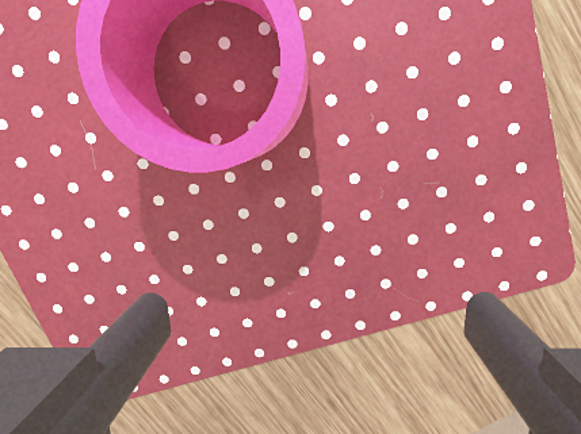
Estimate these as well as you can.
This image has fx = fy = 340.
Query: The point at (490, 157) — depth?
Result: 189 mm
Query: What's the camera's distance to the point at (98, 30)?
Result: 144 mm
Query: So is the point at (168, 254) further from the camera than 400 mm, would you say? (yes/no)
Result: No
Query: For this image, determine the depth of the point at (522, 8).
Result: 169 mm
Query: How far into the scene is the point at (240, 43), counting from the camera?
Result: 185 mm
Query: camera to the point at (62, 173) distance pls
Result: 211 mm
